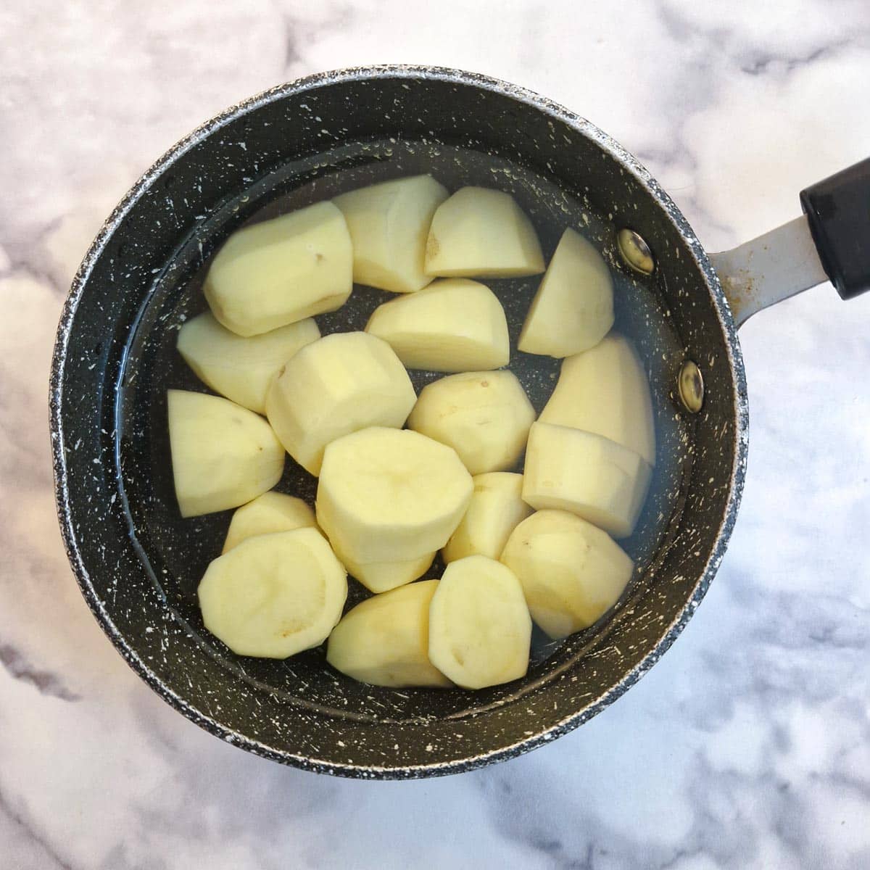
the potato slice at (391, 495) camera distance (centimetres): 37
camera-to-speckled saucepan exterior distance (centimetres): 39
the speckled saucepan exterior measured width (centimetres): 19
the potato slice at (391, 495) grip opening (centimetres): 4
